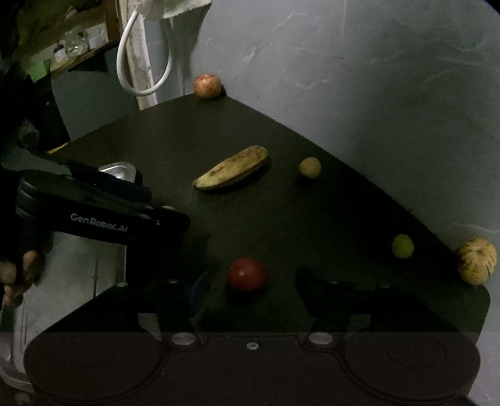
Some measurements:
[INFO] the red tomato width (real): 30 mm.
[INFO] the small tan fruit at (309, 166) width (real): 27 mm.
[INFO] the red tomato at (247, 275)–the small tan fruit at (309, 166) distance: 159 mm.
